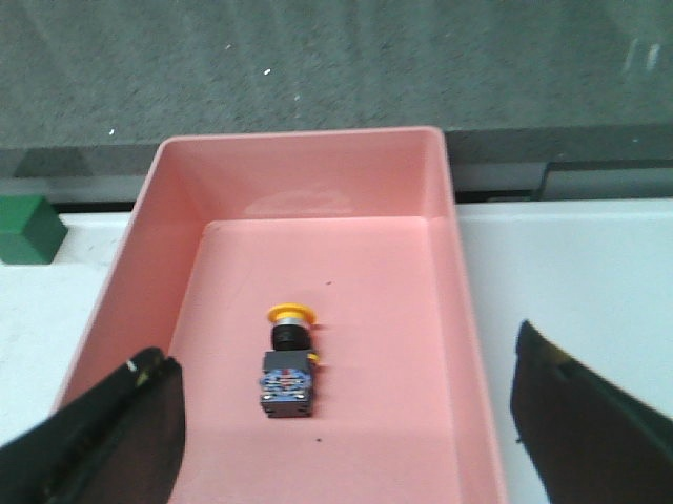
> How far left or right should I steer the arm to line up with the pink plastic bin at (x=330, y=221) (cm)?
left: 0.8 centimeters
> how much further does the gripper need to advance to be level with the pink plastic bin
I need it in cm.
around 37.8 centimeters
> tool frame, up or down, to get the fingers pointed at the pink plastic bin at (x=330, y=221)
down
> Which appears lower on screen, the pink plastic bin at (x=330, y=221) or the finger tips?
the finger tips
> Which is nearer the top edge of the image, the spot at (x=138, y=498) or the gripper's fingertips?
the gripper's fingertips
